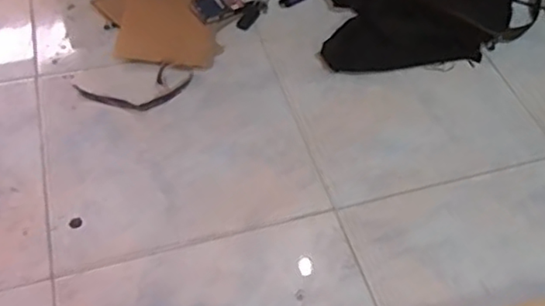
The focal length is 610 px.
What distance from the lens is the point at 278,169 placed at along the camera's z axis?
0.938 meters

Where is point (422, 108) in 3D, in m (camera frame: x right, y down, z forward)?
(0.258, -0.077, 1.030)

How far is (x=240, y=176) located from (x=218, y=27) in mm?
340

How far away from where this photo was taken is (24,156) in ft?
3.112

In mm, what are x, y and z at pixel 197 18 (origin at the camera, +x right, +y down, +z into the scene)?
(-137, -248, 1136)

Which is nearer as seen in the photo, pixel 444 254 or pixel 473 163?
pixel 444 254

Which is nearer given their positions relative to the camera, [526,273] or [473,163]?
[526,273]

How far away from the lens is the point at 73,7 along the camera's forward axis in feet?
3.898

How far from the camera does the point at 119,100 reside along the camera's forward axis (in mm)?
1029

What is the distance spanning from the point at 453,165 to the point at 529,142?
14.4 centimetres

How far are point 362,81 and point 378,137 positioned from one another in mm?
138

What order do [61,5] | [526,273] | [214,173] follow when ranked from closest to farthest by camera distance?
[526,273]
[214,173]
[61,5]

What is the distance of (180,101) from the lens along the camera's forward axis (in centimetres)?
103.2

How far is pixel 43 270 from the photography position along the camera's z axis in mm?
834

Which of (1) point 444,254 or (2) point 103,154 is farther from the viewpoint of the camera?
(2) point 103,154

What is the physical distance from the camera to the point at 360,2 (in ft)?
3.787

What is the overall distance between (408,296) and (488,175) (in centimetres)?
25.4

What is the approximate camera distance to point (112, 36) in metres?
1.131

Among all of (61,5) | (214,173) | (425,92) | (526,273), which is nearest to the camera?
(526,273)

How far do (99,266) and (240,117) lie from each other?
1.046 ft

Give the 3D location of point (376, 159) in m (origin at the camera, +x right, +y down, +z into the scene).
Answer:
(0.164, 0.010, 0.952)

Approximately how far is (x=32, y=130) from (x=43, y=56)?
0.586ft

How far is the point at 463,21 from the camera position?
1145 mm
